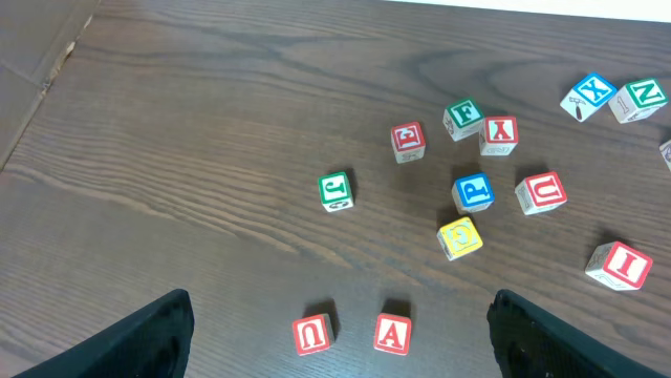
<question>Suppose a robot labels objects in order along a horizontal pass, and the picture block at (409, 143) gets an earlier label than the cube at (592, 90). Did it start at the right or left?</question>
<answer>Left</answer>
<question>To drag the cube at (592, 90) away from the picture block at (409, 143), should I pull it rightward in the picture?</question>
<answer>Yes</answer>
